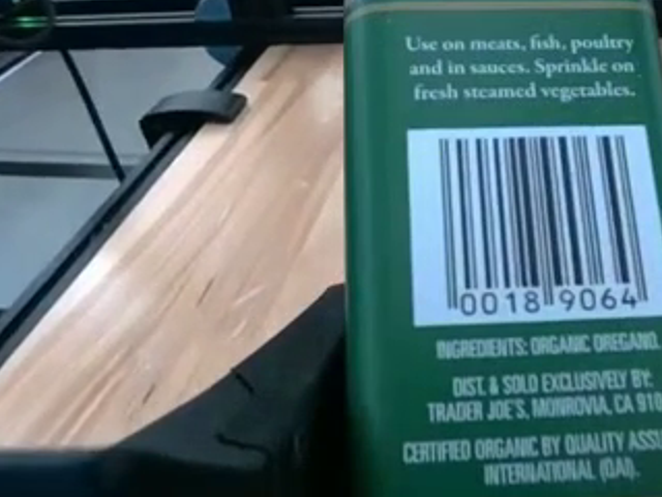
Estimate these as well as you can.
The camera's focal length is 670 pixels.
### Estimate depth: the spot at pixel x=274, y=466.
about 0.063 m

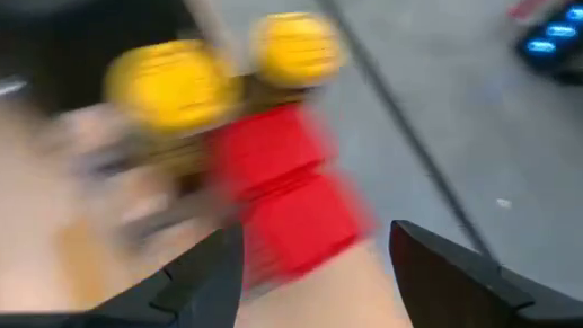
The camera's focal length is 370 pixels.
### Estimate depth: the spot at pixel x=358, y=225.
about 0.207 m

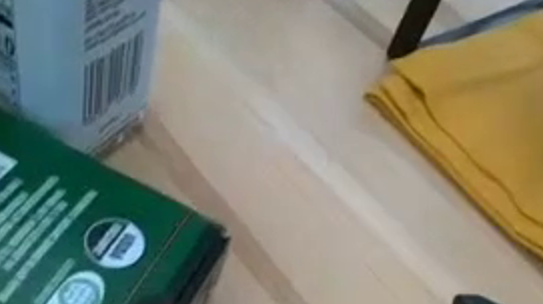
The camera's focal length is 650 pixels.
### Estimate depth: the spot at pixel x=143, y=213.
about 0.151 m

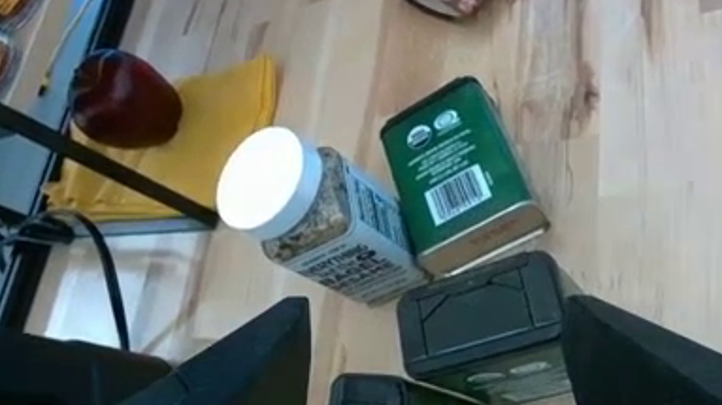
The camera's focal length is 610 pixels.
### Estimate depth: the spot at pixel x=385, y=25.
about 0.399 m

